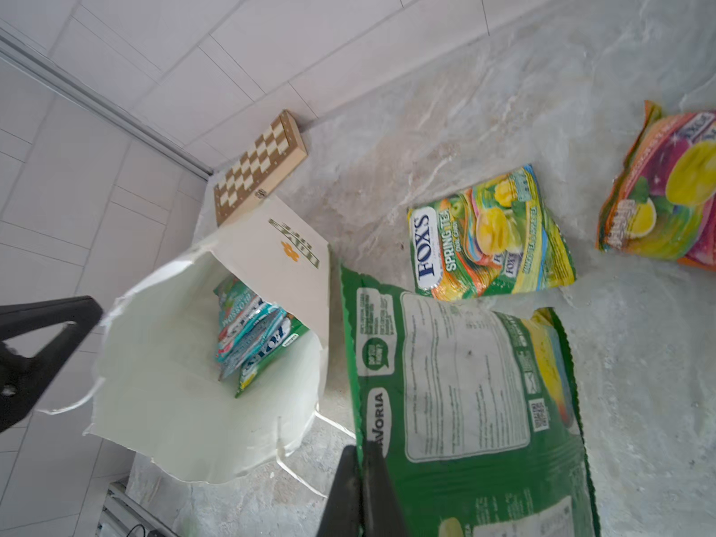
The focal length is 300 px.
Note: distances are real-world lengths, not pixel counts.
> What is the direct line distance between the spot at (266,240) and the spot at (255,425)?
Approximately 20 cm
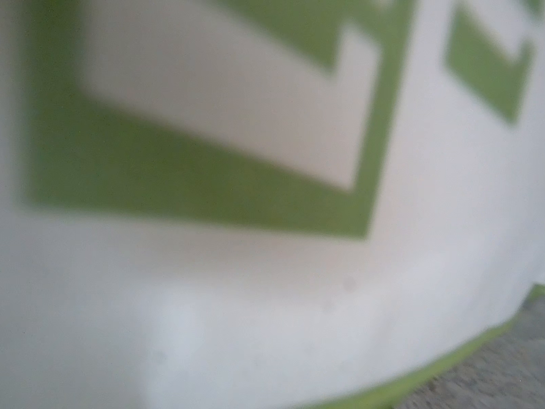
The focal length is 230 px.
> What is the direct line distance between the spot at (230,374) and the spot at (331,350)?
Approximately 4 cm
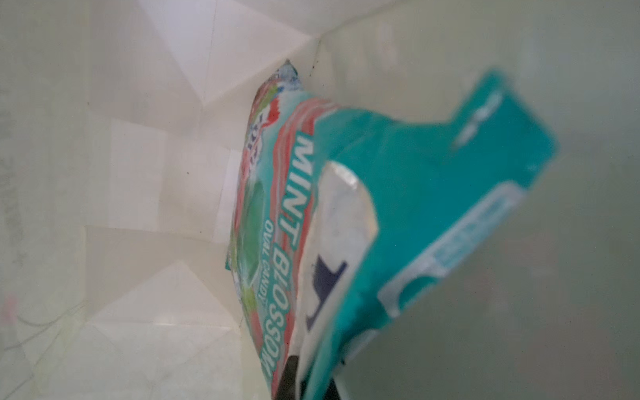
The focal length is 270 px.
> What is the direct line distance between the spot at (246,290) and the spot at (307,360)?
Approximately 6 cm
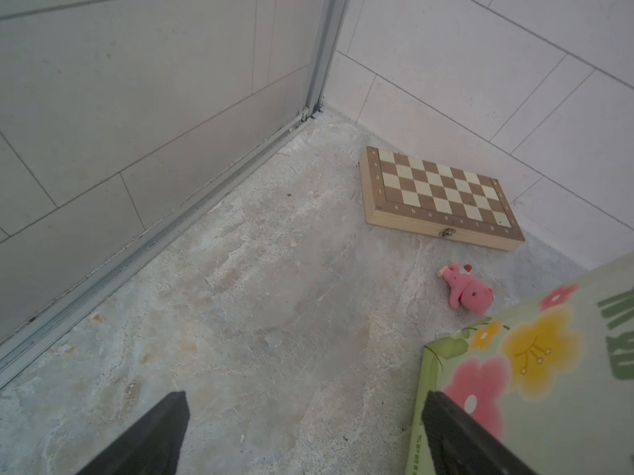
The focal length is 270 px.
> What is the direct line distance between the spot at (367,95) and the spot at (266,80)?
Approximately 19 cm
